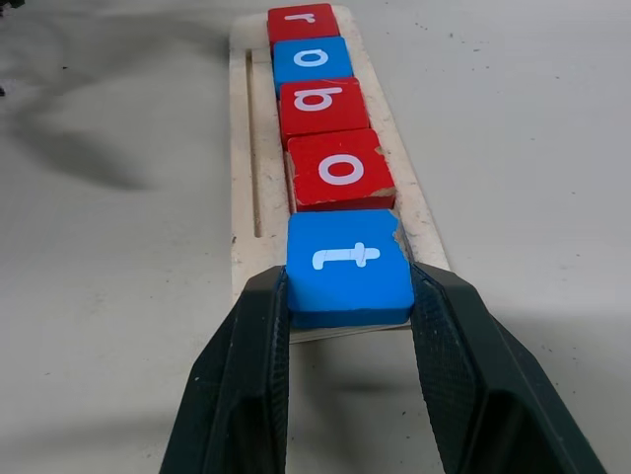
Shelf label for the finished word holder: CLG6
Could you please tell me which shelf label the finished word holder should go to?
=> Shelf label CLG6
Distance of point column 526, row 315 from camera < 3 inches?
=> no
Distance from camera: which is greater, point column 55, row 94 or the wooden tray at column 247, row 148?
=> Point column 55, row 94 is deeper.
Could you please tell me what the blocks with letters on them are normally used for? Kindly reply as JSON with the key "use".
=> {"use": "spelling out words or learning letters"}
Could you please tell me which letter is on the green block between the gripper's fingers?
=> The block between the gripper's fingers is actually blue, and it shows the letter "t".
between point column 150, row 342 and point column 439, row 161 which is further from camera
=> Point column 439, row 161 is deeper.
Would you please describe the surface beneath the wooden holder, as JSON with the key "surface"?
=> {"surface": "plain, light grey or whitish flat surface with small dark specks"}
